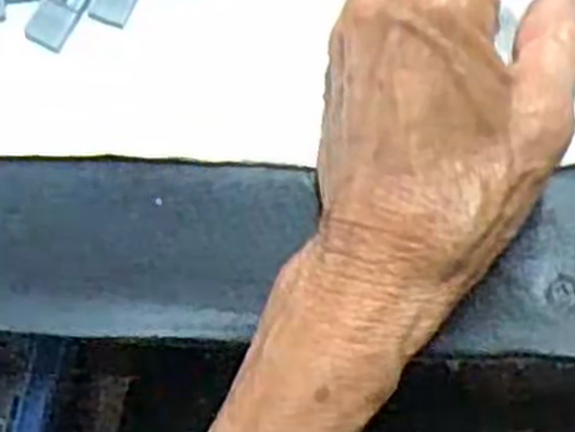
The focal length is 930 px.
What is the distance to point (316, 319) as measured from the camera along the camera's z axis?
0.230 metres

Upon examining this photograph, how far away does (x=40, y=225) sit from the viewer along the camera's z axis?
0.269 m

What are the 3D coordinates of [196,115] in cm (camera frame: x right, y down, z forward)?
(-2.7, -3.0, 28.0)

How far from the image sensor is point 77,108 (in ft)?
0.922

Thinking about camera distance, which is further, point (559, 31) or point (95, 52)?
point (95, 52)

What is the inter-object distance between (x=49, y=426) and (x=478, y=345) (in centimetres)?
19.6

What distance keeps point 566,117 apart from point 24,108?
0.517ft

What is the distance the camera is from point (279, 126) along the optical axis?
27.8cm

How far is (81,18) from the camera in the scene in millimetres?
297

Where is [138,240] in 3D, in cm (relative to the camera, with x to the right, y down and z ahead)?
(-4.3, 0.7, 27.0)

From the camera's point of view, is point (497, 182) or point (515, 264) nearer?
point (497, 182)

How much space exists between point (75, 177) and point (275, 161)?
0.059m

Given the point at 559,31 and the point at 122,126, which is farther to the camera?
the point at 122,126

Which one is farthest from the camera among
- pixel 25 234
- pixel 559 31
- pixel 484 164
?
pixel 25 234

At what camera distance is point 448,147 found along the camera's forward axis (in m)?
0.220

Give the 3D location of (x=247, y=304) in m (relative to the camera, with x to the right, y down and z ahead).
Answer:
(-0.012, 0.026, 0.268)

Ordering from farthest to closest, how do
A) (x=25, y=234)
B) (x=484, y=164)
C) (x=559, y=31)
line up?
(x=25, y=234), (x=559, y=31), (x=484, y=164)

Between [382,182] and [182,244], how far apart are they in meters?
0.074

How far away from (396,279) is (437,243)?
1.3 cm

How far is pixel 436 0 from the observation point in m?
0.214

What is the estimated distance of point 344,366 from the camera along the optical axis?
0.222m

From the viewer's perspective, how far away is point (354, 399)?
225 mm

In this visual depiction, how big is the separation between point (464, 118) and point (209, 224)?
8.8cm
